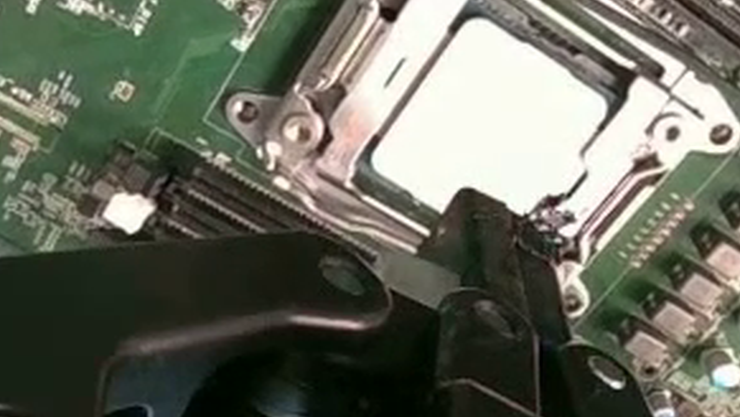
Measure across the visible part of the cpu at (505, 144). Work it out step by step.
Physical size ≈ 4.2 cm
Opposite edges: (421, 84), (566, 187)
Size in the image = √((566 - 421)² + (187 - 84)²) = 178 px
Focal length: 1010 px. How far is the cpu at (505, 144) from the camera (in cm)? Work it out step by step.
Depth = focal length × physical size / size in the image = 1010 × 4.2 / 178 = 23.8 cm
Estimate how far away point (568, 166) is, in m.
0.231
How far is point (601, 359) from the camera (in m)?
0.127
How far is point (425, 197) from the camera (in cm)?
23.3
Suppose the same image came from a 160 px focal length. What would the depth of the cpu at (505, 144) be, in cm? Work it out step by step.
Depth = focal length × physical size / size in the image = 160 × 4.2 / 178 = 3.8 cm
